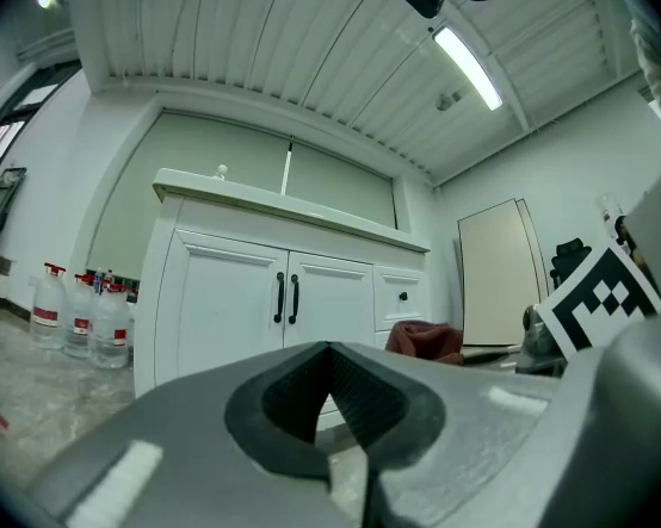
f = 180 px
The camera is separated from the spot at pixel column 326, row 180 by 7 ft.
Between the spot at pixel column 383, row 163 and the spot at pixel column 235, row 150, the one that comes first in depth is the spot at pixel column 235, row 150.
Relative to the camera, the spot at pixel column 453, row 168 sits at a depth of 8 ft.
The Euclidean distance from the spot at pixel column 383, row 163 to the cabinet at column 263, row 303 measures 9 ft.
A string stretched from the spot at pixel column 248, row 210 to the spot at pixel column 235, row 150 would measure 6 ft.
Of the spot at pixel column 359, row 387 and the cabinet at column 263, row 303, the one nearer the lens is the spot at pixel column 359, row 387.
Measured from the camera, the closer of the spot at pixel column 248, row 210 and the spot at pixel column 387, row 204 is the spot at pixel column 248, row 210.
